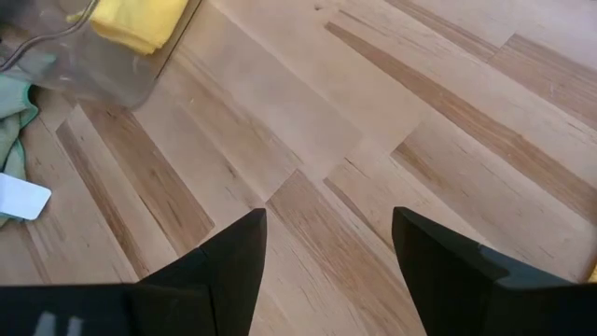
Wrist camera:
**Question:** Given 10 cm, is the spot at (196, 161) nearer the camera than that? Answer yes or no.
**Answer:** no

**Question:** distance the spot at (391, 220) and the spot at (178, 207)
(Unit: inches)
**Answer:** about 7.1 in

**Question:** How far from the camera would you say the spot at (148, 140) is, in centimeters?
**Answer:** about 29.6 cm

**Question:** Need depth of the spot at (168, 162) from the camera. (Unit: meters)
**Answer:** about 0.283 m

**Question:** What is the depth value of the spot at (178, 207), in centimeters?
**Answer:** about 26.9 cm

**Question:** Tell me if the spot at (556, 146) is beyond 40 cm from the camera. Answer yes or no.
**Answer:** no

